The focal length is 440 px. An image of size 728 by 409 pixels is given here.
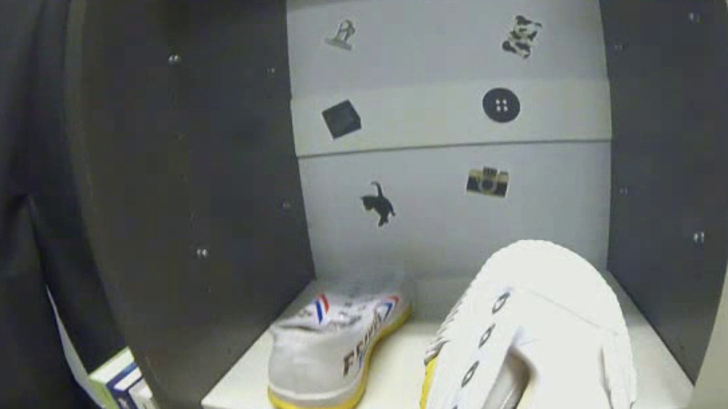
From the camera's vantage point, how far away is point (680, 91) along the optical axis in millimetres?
223

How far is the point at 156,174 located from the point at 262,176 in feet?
0.51

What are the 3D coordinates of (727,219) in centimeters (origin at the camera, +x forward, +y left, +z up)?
(17.5, -19.0, -0.4)

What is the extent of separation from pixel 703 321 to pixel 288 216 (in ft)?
1.29

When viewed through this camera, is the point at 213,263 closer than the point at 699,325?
No

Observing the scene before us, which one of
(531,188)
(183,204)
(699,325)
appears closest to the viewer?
(699,325)

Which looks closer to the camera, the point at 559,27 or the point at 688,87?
the point at 688,87

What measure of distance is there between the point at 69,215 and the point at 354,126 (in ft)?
1.87

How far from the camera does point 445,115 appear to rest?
44.5 cm

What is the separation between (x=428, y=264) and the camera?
0.49m

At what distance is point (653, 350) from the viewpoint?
0.25 meters

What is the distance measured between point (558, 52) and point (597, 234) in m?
0.23

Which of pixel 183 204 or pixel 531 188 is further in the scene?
pixel 531 188

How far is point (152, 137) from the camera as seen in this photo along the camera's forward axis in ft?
0.85

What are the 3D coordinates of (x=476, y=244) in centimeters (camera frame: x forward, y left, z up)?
(46.6, -12.2, -5.0)

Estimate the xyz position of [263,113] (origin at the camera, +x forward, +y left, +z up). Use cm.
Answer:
(41.7, 10.0, 10.3)

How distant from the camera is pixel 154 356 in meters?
0.24

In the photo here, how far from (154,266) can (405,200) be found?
11.38 inches

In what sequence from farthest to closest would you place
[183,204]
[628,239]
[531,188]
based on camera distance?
[531,188] > [628,239] > [183,204]

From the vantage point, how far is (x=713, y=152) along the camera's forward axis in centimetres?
18.8

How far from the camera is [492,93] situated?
1.398 ft

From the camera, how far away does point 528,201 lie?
441 millimetres

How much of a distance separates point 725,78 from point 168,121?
13.20 inches
